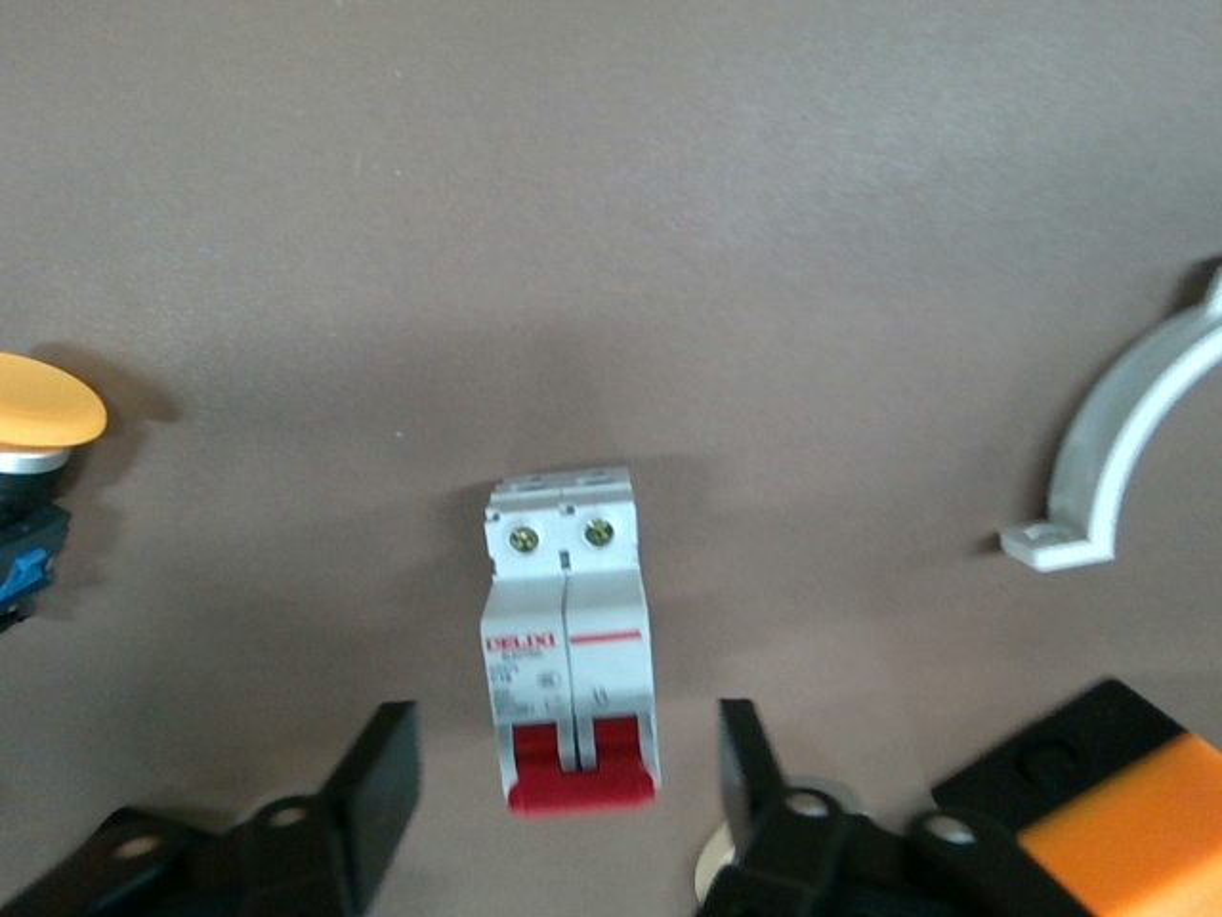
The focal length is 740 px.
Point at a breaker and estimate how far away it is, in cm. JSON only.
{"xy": [566, 637], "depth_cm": 15.6}
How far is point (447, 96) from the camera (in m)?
0.189
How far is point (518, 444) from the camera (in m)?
0.211
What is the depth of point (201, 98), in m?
0.188
